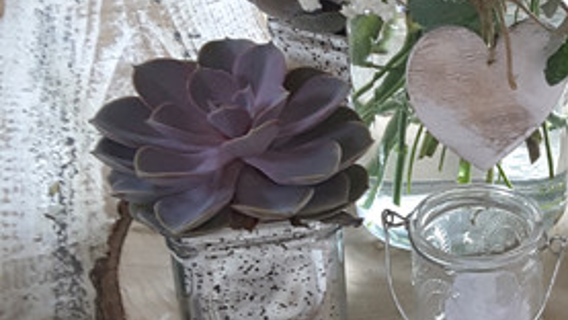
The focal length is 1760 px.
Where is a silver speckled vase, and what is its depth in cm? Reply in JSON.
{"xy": [259, 294], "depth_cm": 76.2}
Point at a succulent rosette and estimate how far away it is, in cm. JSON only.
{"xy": [232, 142], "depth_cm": 73.6}
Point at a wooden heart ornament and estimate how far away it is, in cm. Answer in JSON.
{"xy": [482, 89], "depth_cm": 76.8}
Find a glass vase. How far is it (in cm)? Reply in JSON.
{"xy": [476, 284], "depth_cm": 76.6}
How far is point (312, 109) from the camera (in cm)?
76.7
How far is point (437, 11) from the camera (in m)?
0.761
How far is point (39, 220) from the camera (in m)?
0.924
